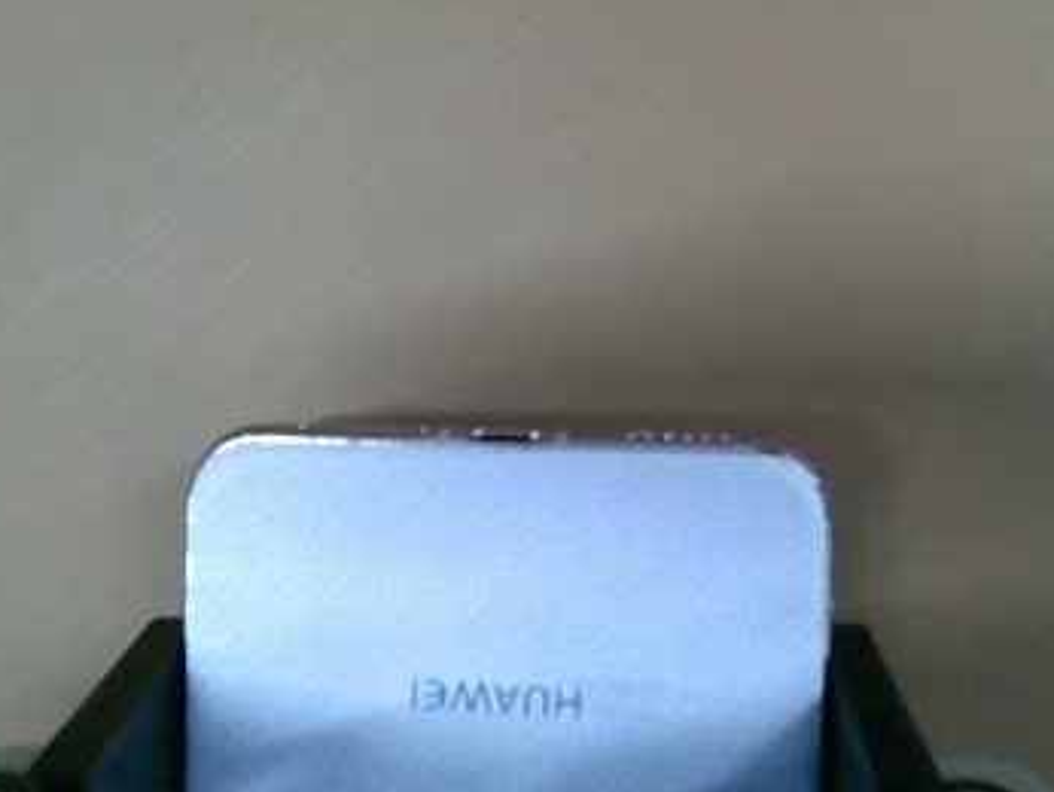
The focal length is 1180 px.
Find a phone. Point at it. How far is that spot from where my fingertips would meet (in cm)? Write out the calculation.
Where the fingertips would meet: pixel (521, 668), depth ≈ 16.4 cm
Phone: pixel (507, 668), depth ≈ 13.1 cm
Forward = object depth - fingertip depth = 13.1 - 16.4 = -3.3 cm
Right of the fingertips ≈ 0.1 cm
Down from the fingertips ≈ -1.2 cm
Straight-line distance = √(forward² + right² + down²) = √((-3.3)² + 0.1² + (-1.2)²) = 3.5 cm
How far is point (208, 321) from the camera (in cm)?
16.2
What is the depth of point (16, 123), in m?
0.164
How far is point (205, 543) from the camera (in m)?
0.134
